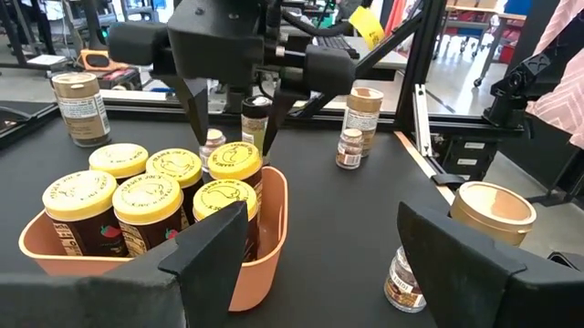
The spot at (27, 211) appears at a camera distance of thirty-six centimetres.
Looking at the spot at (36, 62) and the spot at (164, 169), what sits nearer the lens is the spot at (164, 169).
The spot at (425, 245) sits nine centimetres from the camera.
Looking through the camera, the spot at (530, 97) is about sixty-two centimetres away.
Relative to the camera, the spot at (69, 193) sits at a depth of twenty-two centimetres.
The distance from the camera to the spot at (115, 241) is twenty-four centimetres.
